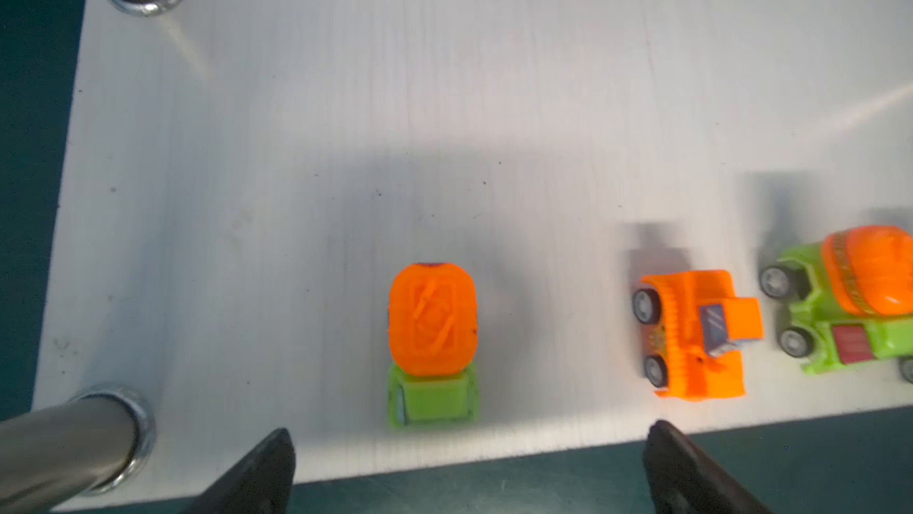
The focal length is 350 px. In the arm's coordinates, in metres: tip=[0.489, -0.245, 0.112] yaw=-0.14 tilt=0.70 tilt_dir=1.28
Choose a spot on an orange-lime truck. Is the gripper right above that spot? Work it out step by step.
Orange-lime truck: pixel (433, 345)
Spot straight below the gripper: (451, 415)
Error right in the image ≈ -0.008 m
Error up in the image ≈ 0.024 m
Image right, in the arm's axes = (cos(yaw), sin(yaw)) = (cos(-0.14), sin(-0.14)) = (0.990, -0.140)
Image up, in the arm's axes = (-sin(yaw), cos(yaw)) = (0.140, 0.990)
Move = error right × image right + error up × image up = -0.008 × (0.990, -0.140) + 0.024 × (0.140, 0.990) = (-0.005, 0.025) m
New position = tip + move = (0.489, -0.245) + (-0.005, 0.025) = (0.484, -0.220) m
Distance to move = √((-0.005)² + 0.025²) = 0.025 m
Lined up (within 0.02 m)? 0.025 ≥ 0.02, so no
